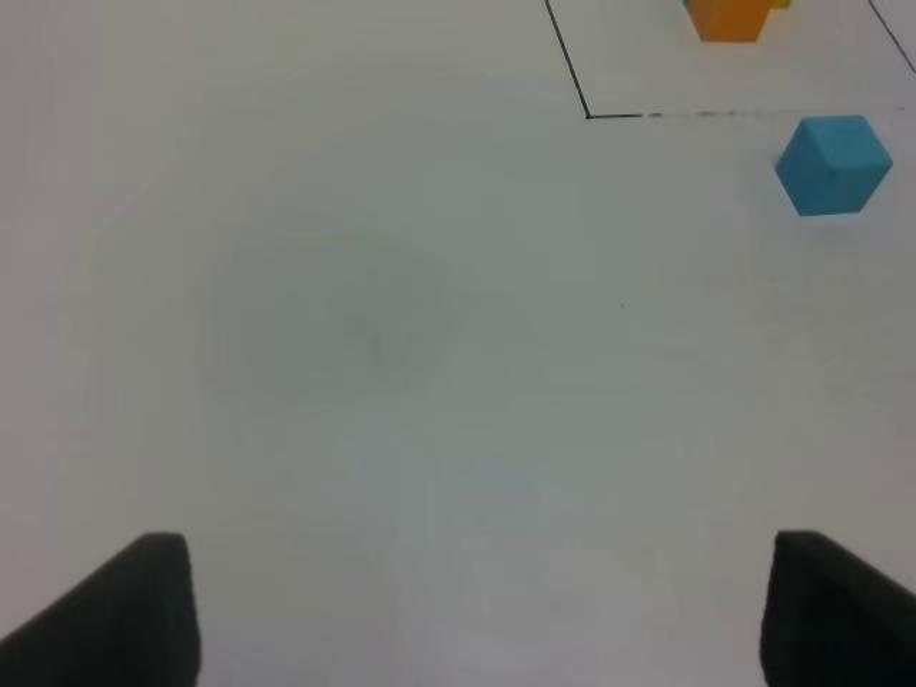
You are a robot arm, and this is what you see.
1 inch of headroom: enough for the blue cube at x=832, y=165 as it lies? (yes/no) no
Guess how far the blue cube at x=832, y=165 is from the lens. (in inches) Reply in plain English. Maybe 18.3 inches.
